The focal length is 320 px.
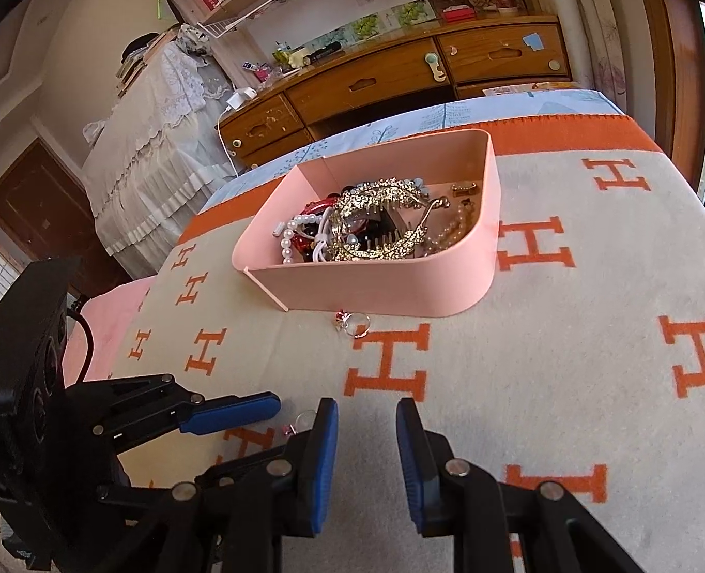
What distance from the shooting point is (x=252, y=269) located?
0.195 meters

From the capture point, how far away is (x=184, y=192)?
3.945 ft

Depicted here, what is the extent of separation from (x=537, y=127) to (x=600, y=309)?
0.210 meters

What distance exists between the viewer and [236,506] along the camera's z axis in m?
0.057

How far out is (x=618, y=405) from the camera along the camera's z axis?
0.093 meters

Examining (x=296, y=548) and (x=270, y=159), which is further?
(x=270, y=159)

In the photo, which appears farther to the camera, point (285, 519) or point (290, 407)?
point (290, 407)

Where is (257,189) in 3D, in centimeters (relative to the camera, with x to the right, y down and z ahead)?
(-13.9, -14.4, 43.5)

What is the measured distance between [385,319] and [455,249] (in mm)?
68

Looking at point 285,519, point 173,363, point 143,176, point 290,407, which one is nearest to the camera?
point 285,519

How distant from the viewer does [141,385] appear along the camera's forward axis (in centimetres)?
14.9

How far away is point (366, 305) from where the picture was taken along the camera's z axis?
0.182m

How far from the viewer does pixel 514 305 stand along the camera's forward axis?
0.149 meters

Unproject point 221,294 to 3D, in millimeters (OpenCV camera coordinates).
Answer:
(-130, 5, 295)

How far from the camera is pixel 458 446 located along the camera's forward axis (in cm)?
11.9

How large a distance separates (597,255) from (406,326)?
0.398ft

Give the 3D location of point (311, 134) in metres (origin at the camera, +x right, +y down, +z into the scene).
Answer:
(-0.140, -0.521, 0.989)

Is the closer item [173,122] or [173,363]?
[173,363]

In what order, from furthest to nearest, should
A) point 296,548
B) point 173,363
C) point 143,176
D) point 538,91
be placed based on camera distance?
point 143,176
point 538,91
point 173,363
point 296,548

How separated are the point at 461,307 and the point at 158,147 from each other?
1.464 m

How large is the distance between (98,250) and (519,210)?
294.8 cm

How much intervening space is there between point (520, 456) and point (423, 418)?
4.9cm

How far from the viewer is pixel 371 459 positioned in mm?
133
